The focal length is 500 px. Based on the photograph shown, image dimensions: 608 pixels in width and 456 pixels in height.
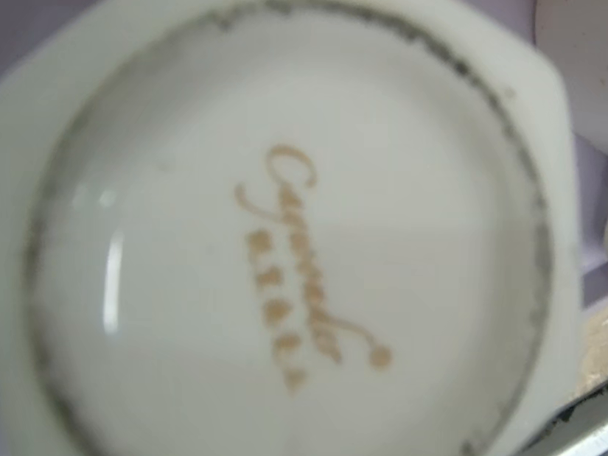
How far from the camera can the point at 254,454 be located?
0.05m

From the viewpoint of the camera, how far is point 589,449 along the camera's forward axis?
0.18m

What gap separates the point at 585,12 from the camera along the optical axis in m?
0.12

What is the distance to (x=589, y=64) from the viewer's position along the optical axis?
4.97 inches

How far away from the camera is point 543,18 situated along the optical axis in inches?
5.64

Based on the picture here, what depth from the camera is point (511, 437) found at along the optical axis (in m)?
0.05

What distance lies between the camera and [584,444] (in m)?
0.18
